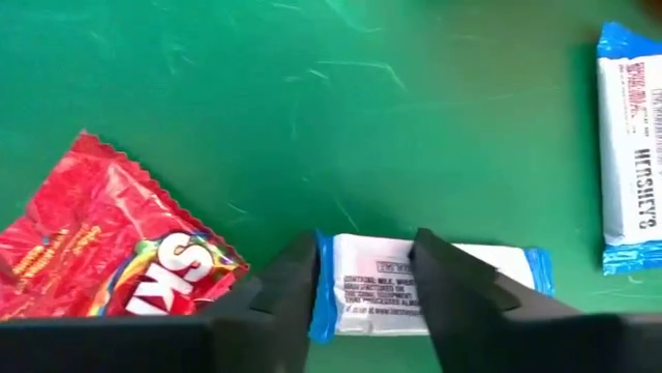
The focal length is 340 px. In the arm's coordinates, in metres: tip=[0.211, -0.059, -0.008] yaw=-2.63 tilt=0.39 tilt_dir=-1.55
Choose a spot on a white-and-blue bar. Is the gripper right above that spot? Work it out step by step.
White-and-blue bar: pixel (381, 280)
Going straight down, the gripper lands at: (368, 244)
Error right in the image ≈ 0.000 m
Error up in the image ≈ -0.008 m
Image right, in the arm's axes = (cos(yaw), sin(yaw)) = (cos(-2.63), sin(-2.63)) = (-0.872, -0.490)
Image up, in the arm's axes = (-sin(yaw), cos(yaw)) = (0.490, -0.872)
Move = error right * image right + error up * image up = 0.000 * (-0.872, -0.490) + (-0.008) * (0.490, -0.872) = (-0.004, 0.007) m
Goal = tip + move = (0.211, -0.059) + (-0.004, 0.007) = (0.207, -0.052) m
Distance to move = sqrt((-0.004)^2 + 0.007^2) = 0.008 m
Lined up (within 0.02 m)? 0.008 < 0.02, so yes
